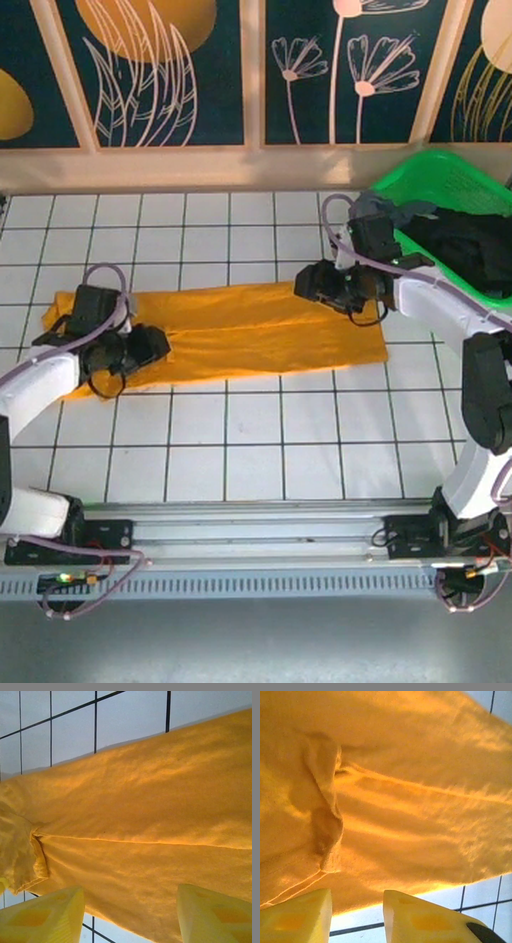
In the approach direction, what's the distance between the fingertips and the mustard-orange t-shirt at (409, 814)? Tell me briefly.

10.7 centimetres in the pointing direction.

How far should the hand move laterally to line up with the mustard-orange t-shirt at (409, 814)? Tell me briefly.

Roughly 4.8 centimetres right.

